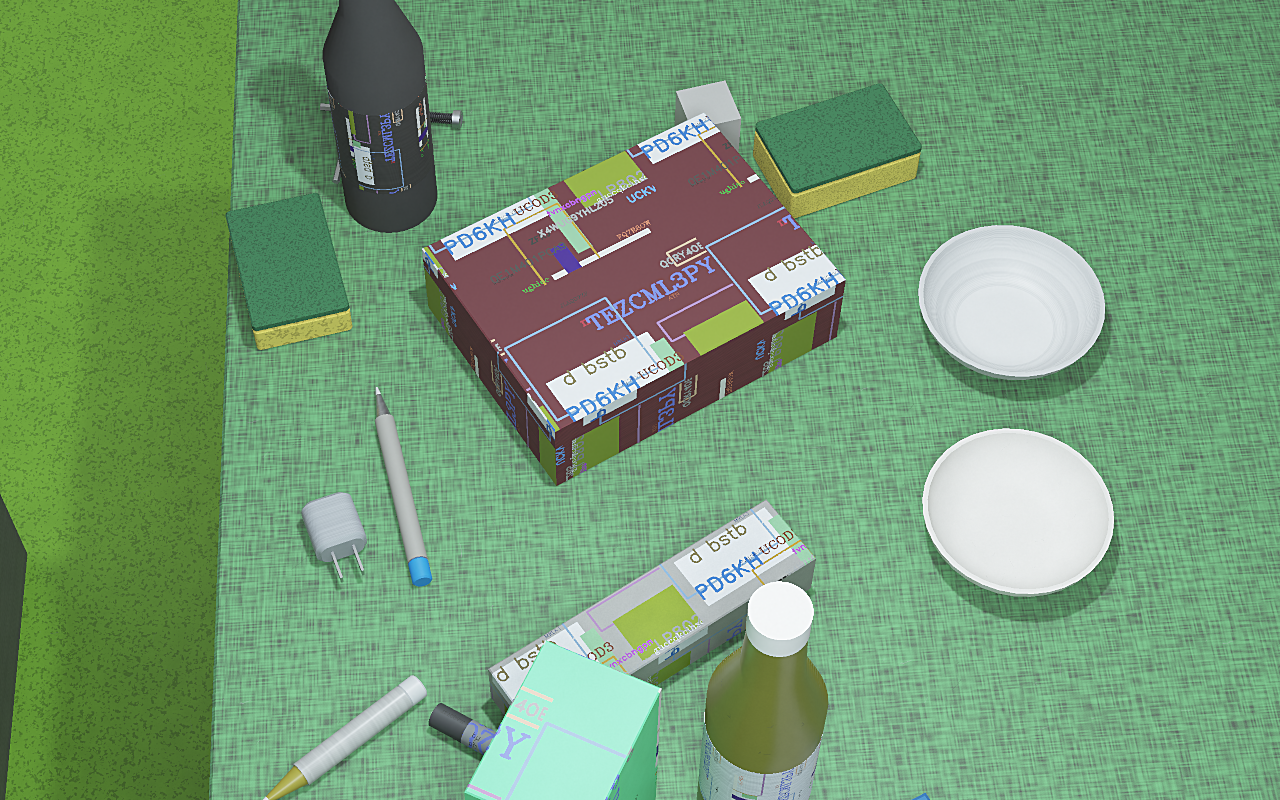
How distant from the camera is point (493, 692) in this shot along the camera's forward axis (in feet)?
3.955

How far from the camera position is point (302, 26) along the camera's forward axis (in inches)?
58.72

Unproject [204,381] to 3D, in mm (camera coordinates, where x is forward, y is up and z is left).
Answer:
(2316, 20, 464)

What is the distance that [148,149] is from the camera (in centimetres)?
248.8

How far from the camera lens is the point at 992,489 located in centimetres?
129.3

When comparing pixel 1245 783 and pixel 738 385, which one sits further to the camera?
pixel 738 385

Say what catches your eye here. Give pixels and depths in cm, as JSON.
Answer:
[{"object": "bowl", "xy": [1017, 512], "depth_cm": 128.4}, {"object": "sponge", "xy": [836, 150], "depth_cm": 139.6}]

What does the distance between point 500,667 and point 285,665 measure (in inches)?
5.12

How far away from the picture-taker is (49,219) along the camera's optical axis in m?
2.431

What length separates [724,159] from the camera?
1.353 meters

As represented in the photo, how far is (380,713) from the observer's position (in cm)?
119.6

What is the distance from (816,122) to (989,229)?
0.444 feet

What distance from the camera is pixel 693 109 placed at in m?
1.412

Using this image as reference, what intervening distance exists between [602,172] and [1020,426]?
0.985 feet

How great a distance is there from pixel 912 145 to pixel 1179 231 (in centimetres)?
18.2

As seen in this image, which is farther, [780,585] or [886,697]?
[886,697]

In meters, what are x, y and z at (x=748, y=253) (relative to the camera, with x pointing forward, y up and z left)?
(1.313, 0.089, -0.066)

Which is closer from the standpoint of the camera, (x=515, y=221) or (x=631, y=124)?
(x=515, y=221)
